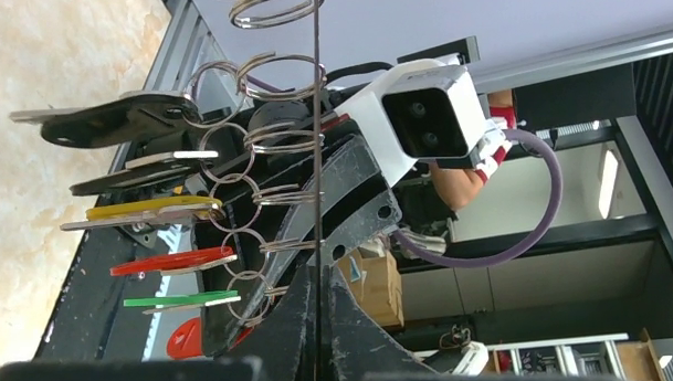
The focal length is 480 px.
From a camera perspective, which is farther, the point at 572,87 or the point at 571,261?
the point at 571,261

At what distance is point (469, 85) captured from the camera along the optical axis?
0.24 metres

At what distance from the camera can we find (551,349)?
11.141 ft

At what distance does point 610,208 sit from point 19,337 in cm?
462.8

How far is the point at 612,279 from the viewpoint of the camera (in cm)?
409.4

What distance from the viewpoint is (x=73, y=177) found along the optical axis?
0.44m

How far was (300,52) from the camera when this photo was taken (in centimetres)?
79.6

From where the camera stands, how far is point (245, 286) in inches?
8.26

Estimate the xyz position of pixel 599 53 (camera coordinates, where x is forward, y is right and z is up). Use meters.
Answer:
(0.797, 0.429, 0.224)

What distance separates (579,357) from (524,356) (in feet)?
1.17

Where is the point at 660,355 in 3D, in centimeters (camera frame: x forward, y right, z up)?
(342.5, 231.5, -117.9)

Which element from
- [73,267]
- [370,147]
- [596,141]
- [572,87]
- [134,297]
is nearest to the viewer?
[370,147]

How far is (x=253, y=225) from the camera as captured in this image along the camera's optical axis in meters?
0.24

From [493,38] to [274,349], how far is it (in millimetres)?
796

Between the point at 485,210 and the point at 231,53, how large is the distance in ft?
12.63

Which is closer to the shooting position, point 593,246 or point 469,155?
point 469,155

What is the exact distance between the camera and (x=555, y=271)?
413.9 cm

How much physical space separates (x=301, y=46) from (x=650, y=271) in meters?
4.31

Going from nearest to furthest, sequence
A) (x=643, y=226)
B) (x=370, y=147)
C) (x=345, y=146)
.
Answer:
(x=345, y=146), (x=370, y=147), (x=643, y=226)

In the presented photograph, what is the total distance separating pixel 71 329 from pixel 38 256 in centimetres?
7.1

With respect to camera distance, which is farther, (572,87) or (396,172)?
(572,87)

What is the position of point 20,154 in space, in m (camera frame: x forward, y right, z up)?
(0.392, -0.267, 0.031)

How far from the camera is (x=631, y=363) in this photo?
3.17m
